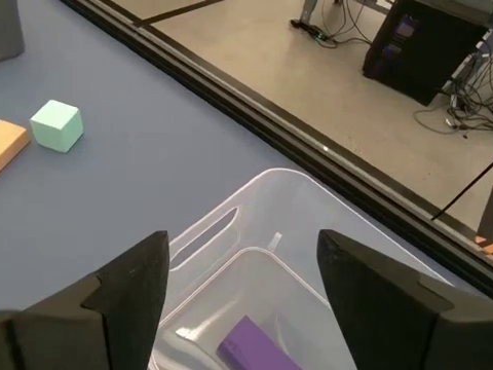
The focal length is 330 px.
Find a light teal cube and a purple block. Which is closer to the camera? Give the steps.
Light teal cube: at (57, 123), depth ≈ 28.1 cm
Purple block: at (248, 350), depth ≈ 20.0 cm
Compare the depths: 20.0 < 28.1
Answer: purple block
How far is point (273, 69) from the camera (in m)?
2.054
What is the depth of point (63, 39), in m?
0.404
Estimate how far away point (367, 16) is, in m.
2.680
